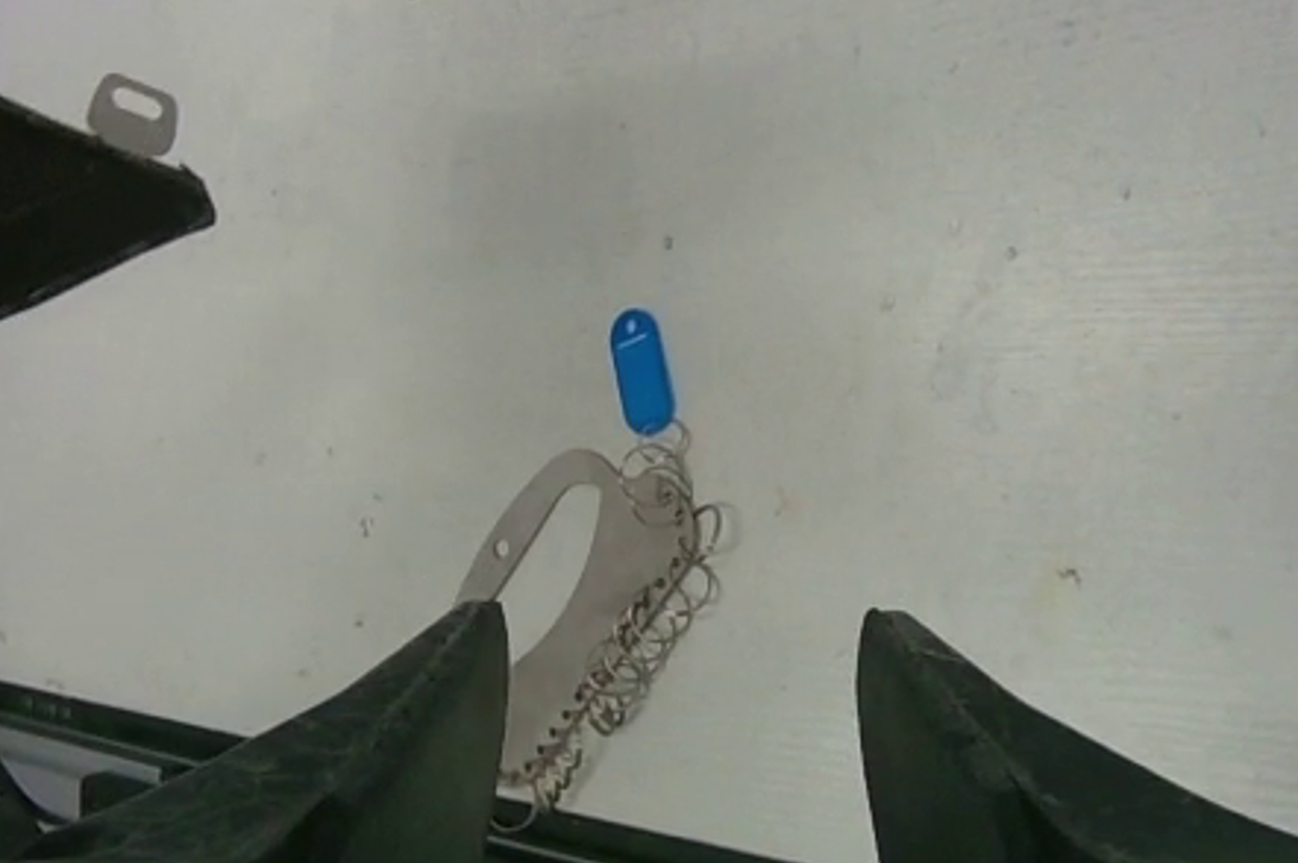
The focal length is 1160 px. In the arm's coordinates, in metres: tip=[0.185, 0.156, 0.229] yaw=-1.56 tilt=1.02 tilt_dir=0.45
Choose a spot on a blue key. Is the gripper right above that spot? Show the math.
Blue key: at (644, 388)
Spot straight below the gripper: (1132, 554)
Offset right in the image ≈ -0.176 m
Offset up in the image ≈ 0.056 m
Image right, in the arm's axes = (cos(yaw), sin(yaw)) = (cos(-1.56), sin(-1.56)) = (0.011, -1.000)
Image up, in the arm's axes = (-sin(yaw), cos(yaw)) = (1.000, 0.011)
Move = offset right × image right + offset up × image up = -0.176 × (0.011, -1.000) + 0.056 × (1.000, 0.011) = (0.054, 0.177) m
Target = tip + move = (0.185, 0.156) + (0.054, 0.177) = (0.239, 0.333) m
Length of the move = √(0.054² + 0.177²) = 0.185 m
Lined up (within 0.02 m)? 0.185 ≥ 0.02, so no
